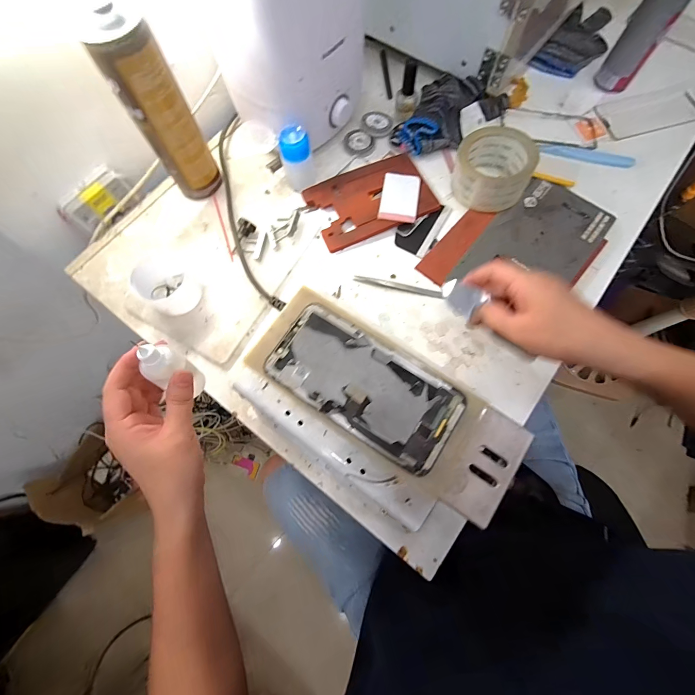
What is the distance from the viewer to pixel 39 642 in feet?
2.92

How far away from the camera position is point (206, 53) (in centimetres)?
44.9

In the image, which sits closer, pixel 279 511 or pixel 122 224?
pixel 122 224

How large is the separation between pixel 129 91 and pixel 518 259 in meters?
0.47

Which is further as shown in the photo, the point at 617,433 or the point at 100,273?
the point at 617,433

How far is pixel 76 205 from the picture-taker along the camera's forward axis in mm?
425

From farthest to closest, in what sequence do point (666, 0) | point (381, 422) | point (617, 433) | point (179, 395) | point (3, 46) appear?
point (617, 433)
point (666, 0)
point (3, 46)
point (179, 395)
point (381, 422)

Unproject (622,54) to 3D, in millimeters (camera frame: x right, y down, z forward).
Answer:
(400, -426, 479)

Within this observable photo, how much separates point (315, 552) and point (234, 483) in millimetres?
607

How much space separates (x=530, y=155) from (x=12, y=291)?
2.793 ft

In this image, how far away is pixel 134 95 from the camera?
33.8 cm

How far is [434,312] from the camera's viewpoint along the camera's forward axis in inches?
16.51

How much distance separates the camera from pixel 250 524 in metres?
1.07

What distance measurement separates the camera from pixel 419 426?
9.07 inches

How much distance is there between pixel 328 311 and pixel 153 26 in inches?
17.43

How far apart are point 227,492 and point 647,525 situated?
1.30 m

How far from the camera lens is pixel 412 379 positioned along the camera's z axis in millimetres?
240

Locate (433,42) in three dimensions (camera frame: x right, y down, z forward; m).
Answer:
(0.129, -0.455, 0.491)

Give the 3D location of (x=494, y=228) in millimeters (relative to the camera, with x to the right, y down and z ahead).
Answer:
(195, -158, 437)

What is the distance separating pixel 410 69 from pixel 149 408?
0.54 metres

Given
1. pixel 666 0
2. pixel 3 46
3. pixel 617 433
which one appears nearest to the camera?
pixel 3 46

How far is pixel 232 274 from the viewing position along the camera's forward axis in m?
0.43

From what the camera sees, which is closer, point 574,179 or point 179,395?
point 179,395
